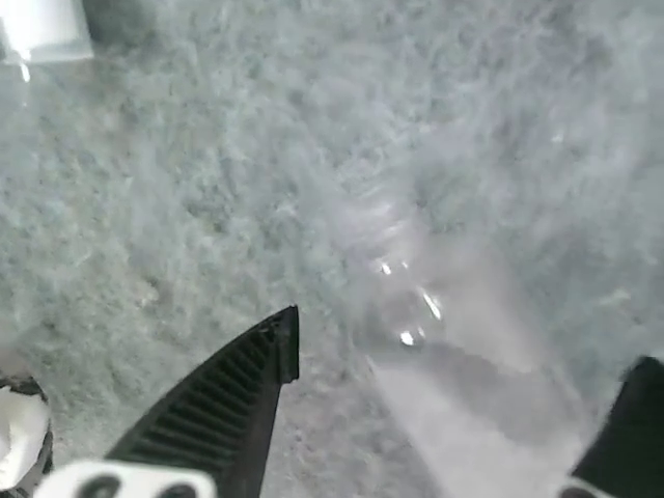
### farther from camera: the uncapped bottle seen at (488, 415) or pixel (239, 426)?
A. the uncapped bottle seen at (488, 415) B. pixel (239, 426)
A

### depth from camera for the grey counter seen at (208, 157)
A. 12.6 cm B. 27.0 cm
A

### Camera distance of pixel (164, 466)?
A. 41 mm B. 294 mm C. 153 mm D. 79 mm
D

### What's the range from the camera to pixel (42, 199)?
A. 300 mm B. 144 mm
B

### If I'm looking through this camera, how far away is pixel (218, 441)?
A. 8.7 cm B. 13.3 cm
A

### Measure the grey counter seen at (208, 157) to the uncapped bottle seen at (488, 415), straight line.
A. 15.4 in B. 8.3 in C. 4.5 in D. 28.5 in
C

